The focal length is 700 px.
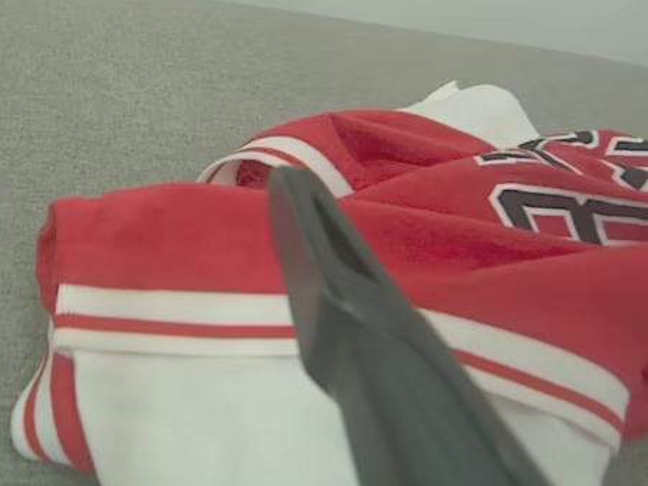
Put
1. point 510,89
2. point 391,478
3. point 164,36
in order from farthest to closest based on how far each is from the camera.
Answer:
point 510,89, point 164,36, point 391,478

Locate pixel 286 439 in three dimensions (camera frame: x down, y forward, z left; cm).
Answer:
(4.8, 18.1, 1.0)

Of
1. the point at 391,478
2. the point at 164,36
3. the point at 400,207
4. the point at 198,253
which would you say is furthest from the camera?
the point at 164,36

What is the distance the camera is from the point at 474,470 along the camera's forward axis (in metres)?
0.071

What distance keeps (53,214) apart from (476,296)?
4.56 inches

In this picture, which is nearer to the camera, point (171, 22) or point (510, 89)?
point (171, 22)

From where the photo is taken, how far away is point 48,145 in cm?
25.2

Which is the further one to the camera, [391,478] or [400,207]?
[400,207]

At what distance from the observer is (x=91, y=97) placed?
0.287m

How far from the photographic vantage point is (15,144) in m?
0.247

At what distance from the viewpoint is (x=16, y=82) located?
27.7cm

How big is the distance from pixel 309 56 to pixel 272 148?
17.0cm

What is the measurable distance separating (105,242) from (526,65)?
385 millimetres

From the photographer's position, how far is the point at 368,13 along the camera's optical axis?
0.681 m

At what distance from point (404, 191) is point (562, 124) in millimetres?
217

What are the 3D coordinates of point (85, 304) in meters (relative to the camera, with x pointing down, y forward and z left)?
(0.016, 0.168, 0.058)

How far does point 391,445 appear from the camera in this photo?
75 millimetres

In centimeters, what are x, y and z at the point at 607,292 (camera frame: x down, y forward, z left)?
(1.2, 22.0, -7.4)

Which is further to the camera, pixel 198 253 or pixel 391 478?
pixel 198 253

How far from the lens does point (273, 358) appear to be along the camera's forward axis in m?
0.189

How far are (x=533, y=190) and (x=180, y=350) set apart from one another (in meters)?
0.125

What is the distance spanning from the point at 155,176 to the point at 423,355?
7.81 inches

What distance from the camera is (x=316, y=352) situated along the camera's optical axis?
0.089m
